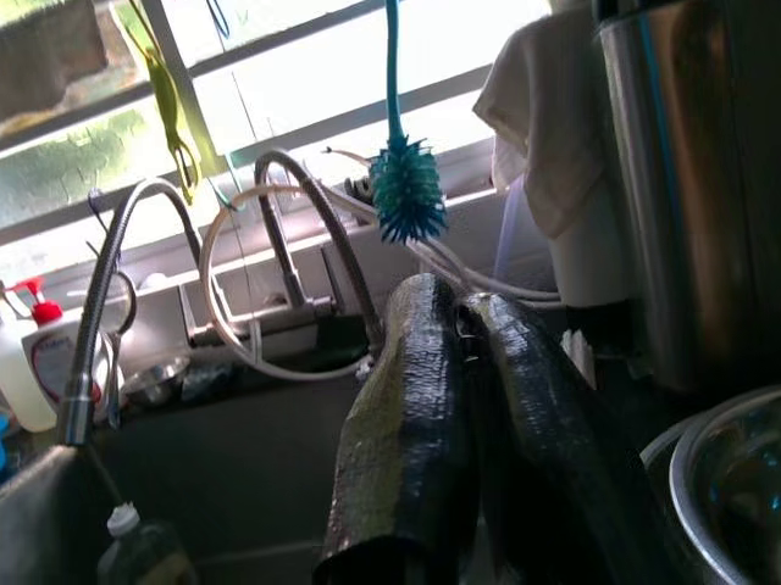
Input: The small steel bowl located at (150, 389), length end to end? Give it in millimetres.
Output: 78 mm
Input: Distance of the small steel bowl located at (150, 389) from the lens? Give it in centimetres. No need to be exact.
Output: 59 cm
